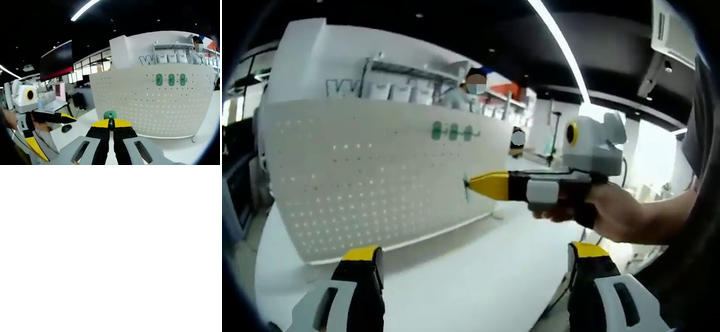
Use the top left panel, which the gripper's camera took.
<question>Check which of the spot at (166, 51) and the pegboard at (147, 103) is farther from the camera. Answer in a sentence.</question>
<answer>Of the spot at (166, 51) and the pegboard at (147, 103), the one farther from the camera is the spot at (166, 51).</answer>
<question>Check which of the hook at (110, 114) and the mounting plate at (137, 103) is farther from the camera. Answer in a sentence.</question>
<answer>Of the hook at (110, 114) and the mounting plate at (137, 103), the one farther from the camera is the mounting plate.</answer>
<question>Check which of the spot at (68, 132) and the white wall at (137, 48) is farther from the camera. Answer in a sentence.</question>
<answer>Of the spot at (68, 132) and the white wall at (137, 48), the one farther from the camera is the white wall at (137, 48).</answer>
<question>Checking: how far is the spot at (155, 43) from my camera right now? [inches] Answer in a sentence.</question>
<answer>Along the camera's viewing axis, the spot at (155, 43) is 60.7 in out.</answer>
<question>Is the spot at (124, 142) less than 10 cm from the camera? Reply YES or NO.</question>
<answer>YES.</answer>
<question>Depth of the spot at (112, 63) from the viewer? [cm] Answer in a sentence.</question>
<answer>The spot at (112, 63) is at a depth of 286.4 cm.</answer>
